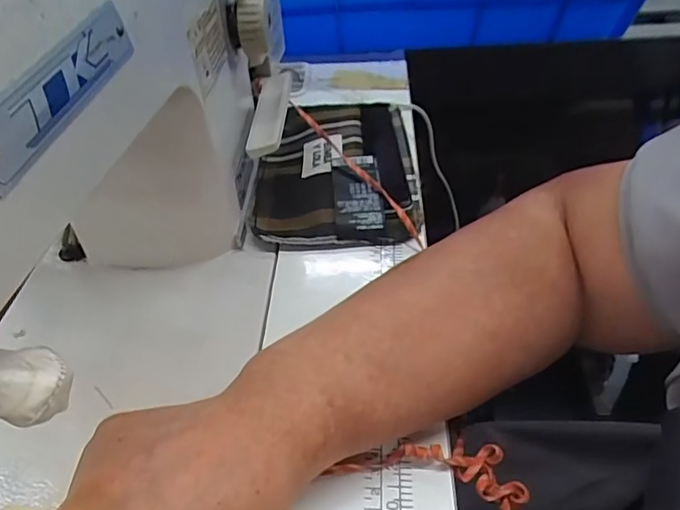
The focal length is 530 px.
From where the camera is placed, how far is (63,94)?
18.1 cm

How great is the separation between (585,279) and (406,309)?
0.11 metres

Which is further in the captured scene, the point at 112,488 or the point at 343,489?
the point at 343,489

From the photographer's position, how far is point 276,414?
0.769 feet

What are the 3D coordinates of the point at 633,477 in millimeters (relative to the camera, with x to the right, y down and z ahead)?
(233, 176, 430)

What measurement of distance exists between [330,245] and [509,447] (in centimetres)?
23.6

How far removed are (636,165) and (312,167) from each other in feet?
0.79

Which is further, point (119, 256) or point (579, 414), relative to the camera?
point (579, 414)

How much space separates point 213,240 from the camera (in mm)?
380

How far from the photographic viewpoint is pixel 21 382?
15.1cm

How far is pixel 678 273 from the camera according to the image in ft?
0.83

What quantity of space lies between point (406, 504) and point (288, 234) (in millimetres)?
200

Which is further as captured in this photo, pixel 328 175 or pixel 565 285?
pixel 328 175

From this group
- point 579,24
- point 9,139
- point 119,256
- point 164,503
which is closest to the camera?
point 9,139

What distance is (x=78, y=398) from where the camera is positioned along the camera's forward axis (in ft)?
1.00

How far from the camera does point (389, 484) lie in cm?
26.2

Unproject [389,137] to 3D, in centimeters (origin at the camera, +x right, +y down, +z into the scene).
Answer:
(4.4, -10.6, 48.1)

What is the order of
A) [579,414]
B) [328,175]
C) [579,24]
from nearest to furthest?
[328,175] → [579,414] → [579,24]

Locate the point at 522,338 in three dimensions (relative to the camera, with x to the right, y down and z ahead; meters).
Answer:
(0.096, 0.044, 0.285)

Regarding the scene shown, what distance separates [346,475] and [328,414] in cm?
4.8

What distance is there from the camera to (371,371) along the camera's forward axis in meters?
0.25

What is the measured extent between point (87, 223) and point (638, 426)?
1.498 ft

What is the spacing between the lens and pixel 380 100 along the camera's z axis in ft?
1.79
